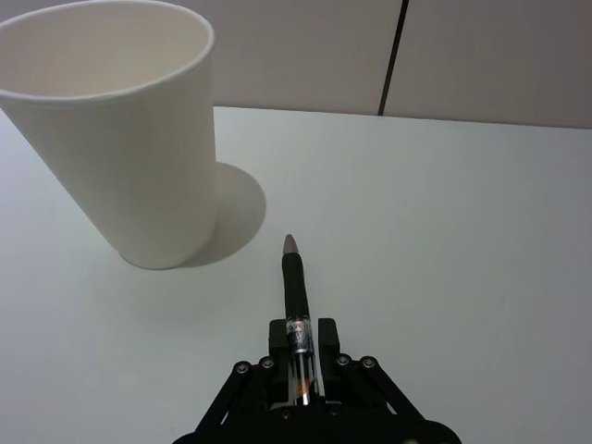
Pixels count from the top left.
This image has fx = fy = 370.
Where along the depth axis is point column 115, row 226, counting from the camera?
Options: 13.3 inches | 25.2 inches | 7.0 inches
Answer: 7.0 inches
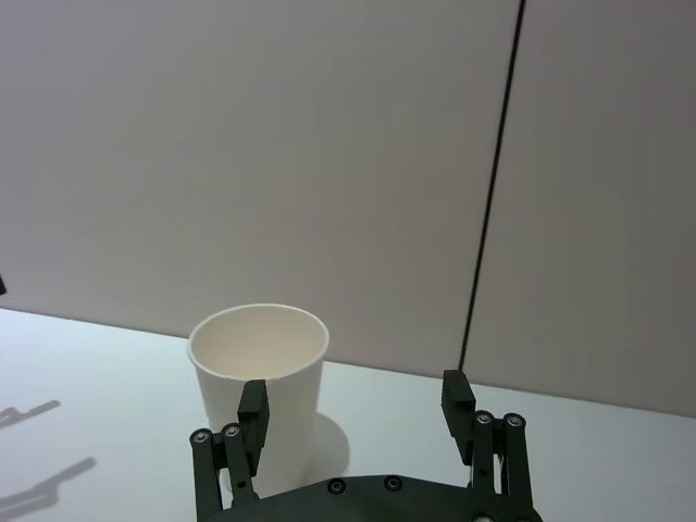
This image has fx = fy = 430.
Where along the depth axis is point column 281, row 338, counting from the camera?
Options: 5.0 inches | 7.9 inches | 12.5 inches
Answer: 12.5 inches
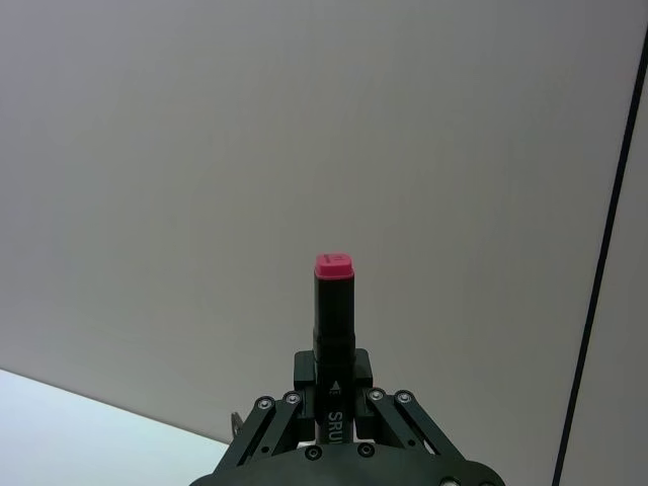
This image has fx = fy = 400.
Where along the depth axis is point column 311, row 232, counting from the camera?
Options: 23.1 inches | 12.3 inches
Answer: 12.3 inches
